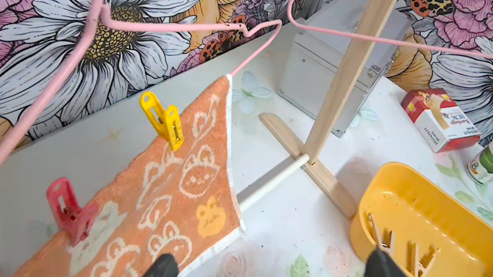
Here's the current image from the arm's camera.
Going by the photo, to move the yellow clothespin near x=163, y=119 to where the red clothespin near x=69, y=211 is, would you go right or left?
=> left
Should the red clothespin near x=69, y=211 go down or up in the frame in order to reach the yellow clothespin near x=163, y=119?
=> up
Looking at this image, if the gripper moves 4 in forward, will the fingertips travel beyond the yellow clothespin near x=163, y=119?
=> no
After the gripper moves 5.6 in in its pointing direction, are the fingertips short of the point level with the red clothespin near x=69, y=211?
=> no
